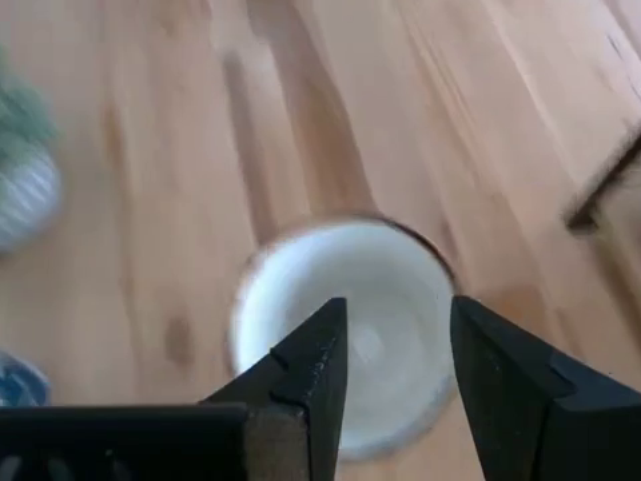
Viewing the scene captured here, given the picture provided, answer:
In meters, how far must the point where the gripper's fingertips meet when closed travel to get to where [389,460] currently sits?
0.181

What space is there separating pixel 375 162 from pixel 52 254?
0.811 feet

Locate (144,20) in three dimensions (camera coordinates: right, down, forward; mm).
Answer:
(-155, -195, 398)

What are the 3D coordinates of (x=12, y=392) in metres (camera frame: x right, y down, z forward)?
(-0.179, 0.089, 0.268)

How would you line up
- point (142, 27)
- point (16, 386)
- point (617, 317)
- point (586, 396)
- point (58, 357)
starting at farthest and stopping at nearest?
point (142, 27), point (58, 357), point (16, 386), point (617, 317), point (586, 396)

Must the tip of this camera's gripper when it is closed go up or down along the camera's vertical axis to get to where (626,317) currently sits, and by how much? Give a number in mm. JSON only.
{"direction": "down", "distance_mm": 29}

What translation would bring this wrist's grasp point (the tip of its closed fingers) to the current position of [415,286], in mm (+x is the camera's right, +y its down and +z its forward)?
(18, 0, 64)

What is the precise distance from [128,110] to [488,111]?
0.938 ft

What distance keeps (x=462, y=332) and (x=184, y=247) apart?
262 millimetres

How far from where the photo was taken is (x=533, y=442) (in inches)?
2.46

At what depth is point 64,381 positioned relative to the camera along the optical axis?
0.303 m

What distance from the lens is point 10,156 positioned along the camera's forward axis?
0.915 feet

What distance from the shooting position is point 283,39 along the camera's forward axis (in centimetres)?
36.5

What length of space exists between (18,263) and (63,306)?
54mm

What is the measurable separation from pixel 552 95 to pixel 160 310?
12.61 inches

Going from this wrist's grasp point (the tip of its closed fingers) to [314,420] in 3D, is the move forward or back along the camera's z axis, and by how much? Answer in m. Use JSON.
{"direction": "back", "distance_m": 0.047}

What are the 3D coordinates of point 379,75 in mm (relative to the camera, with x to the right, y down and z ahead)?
(47, -129, 336)

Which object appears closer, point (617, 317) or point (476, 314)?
point (476, 314)

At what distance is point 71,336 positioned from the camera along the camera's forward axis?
312 millimetres

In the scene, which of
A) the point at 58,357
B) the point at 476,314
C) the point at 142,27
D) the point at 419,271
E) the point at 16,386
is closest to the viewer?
the point at 476,314

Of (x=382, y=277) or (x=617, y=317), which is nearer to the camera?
(x=382, y=277)

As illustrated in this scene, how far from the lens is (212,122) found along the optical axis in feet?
1.147

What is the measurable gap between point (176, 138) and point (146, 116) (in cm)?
3.6

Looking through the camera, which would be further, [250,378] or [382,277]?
[382,277]

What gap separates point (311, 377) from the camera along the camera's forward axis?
2.55 inches

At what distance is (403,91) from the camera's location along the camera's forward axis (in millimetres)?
328

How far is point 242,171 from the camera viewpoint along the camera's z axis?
33.0 cm
